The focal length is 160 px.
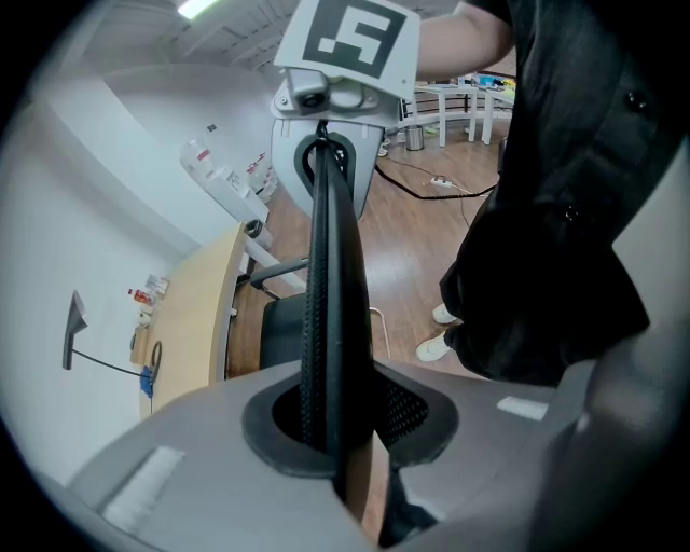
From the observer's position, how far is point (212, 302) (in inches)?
17.74

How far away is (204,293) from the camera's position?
494 millimetres

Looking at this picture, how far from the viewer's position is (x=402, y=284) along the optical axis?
1069mm

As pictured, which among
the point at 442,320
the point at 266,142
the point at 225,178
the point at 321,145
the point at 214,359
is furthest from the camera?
the point at 266,142

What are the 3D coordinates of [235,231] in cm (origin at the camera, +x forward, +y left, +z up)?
(60.9, 47.2, 18.4)

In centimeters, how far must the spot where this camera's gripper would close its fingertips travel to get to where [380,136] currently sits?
17.0

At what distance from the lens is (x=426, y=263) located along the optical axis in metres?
1.075

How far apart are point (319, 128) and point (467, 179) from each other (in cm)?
193.6

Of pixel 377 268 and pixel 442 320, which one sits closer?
pixel 442 320

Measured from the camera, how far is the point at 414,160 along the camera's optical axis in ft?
5.440

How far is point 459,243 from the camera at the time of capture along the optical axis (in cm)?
105.2

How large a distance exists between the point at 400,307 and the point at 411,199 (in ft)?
3.361

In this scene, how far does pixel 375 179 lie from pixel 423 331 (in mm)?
1642

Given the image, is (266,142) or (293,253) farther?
(266,142)

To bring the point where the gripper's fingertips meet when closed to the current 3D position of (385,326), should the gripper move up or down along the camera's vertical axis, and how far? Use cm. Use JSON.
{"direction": "down", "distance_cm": 28.1}

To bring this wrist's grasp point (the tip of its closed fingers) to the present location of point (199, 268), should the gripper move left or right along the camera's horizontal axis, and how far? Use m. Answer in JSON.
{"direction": "left", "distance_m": 0.682}

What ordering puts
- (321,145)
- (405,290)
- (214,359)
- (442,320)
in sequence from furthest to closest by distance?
(405,290) → (442,320) → (214,359) → (321,145)

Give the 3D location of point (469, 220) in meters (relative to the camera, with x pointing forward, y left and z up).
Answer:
(1.098, -1.022, 0.438)

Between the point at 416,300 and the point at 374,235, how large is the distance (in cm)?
63.6

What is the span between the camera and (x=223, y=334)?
0.435m

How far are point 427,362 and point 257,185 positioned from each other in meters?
3.092

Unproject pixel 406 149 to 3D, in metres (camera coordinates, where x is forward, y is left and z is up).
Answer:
(1.827, -0.858, 1.724)

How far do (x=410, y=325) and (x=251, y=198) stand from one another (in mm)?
2242

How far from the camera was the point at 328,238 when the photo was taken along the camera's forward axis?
9.4 cm

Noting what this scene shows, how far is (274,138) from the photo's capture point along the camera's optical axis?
100mm

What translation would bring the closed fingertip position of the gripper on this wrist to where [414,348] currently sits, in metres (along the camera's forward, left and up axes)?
(0.762, -0.409, -0.397)
